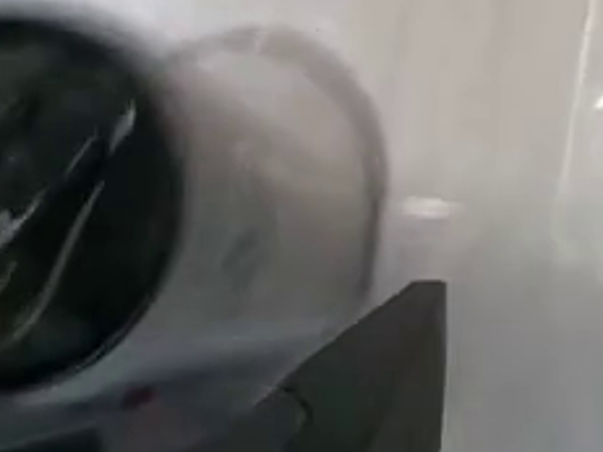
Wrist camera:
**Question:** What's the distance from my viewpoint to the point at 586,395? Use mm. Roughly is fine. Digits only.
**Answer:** 250

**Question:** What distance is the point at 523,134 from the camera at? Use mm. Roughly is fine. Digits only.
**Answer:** 261

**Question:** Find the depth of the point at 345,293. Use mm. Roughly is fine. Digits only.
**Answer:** 268

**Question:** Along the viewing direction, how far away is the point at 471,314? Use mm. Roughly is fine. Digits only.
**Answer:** 262

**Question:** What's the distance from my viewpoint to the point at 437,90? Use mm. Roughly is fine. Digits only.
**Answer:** 270

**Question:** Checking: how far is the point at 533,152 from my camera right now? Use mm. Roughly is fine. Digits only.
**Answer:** 260

